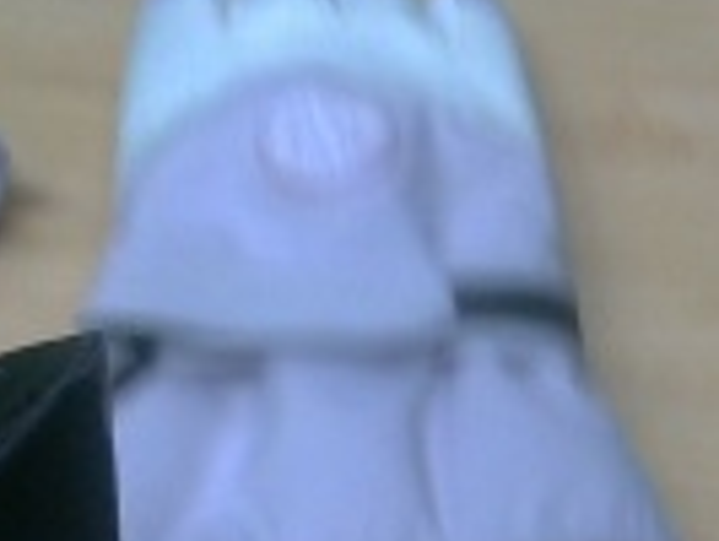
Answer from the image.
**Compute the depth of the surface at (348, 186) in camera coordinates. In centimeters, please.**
Roughly 24.7 cm from the viewpoint.

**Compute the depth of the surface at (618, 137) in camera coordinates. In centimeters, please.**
I'd say 32.5 cm.

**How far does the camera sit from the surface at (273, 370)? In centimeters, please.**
Around 21.5 cm.

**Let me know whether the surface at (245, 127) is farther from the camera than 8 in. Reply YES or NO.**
YES.

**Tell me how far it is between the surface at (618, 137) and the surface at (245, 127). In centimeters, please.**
Somewhere around 11.5 cm.

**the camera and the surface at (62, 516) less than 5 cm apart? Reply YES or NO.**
NO.

